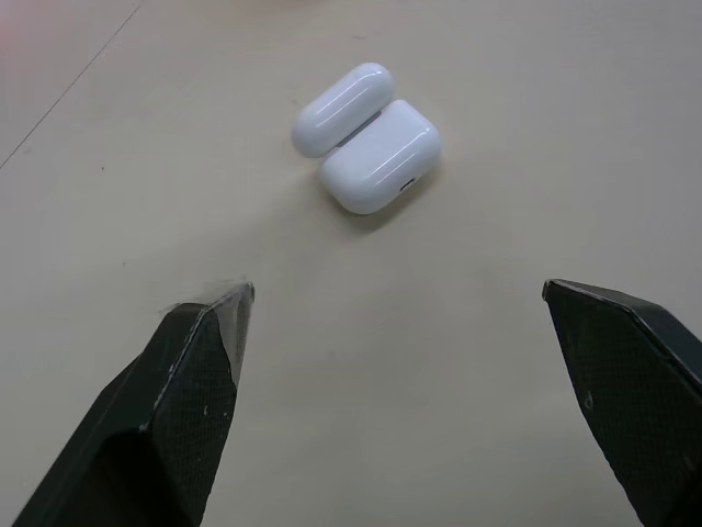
1. depth check: the spot at pixel <324, 120> vs the spot at pixel <203, 483>, which is farther
Options: the spot at pixel <324, 120> | the spot at pixel <203, 483>
the spot at pixel <324, 120>
2. Which one is farther, camera-wise: the spot at pixel <385, 101> or the spot at pixel <595, 291>?
Options: the spot at pixel <595, 291> | the spot at pixel <385, 101>
the spot at pixel <385, 101>
3. Roughly how far is the spot at pixel <567, 312> from the spot at pixel <640, 421> in the actual scene?
Options: 5.7cm | 2.8cm | 1.4cm
2.8cm
4. Depth to the spot at pixel <640, 421>, please.
Options: 3.9cm | 6.9cm | 12.0cm | 20.9cm
6.9cm
5. Let me check the distance from the spot at pixel <613, 345> to the spot at pixel <385, 101>.
Options: 5.7cm | 2.8cm | 1.4cm | 11.6cm
11.6cm
6. the spot at pixel <567, 312> further than 20cm from cam
Options: Yes | No
No
7. Report the depth value at the spot at pixel <613, 345>.
Options: 14.5cm | 7.5cm
7.5cm
